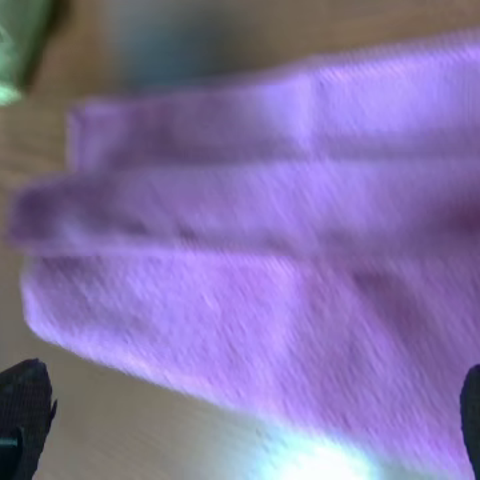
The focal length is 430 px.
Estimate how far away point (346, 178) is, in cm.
16.9
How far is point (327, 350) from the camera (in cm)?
15.8
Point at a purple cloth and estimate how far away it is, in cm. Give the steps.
Pixel: (334, 227)
Opposite edges: (342, 55), (365, 445)
Span in the image = √((365 - 342)² + (445 - 55)²) = 391 px
True span ≈ 15.2 cm
Distance from the camera = focal length × true span / span in the image = 430 × 15.2 / 391 = 16.7 cm
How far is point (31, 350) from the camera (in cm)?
26.4
